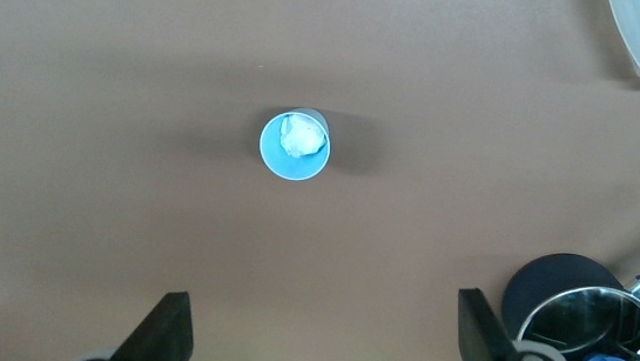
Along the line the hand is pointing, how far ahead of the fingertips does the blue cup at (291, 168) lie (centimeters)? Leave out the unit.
36.6

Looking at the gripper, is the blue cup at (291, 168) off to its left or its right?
left

